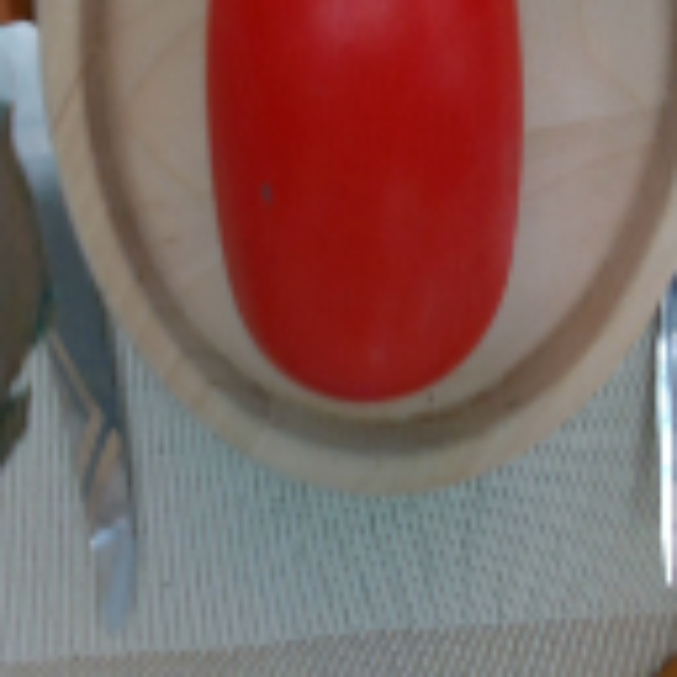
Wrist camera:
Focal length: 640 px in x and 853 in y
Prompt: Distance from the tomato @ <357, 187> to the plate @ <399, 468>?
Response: Approximately 54 mm.

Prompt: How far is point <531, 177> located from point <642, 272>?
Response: That's roughly 23 mm.

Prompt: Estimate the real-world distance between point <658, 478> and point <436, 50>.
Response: Around 96 mm.

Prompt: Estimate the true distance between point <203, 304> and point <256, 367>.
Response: Just about 14 mm.

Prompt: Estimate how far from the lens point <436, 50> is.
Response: Its depth is about 78 mm.

